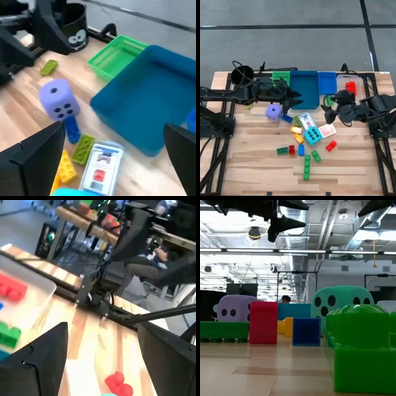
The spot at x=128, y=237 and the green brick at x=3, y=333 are 31.2 cm apart.
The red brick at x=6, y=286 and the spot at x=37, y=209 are 481.3 cm apart.
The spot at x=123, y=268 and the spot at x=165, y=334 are 47.6 cm apart.
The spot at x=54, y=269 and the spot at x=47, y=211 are 460.4 cm apart.
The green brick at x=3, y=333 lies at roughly 36.0 cm from the camera.
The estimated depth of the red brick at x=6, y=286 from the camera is 46.9 cm.
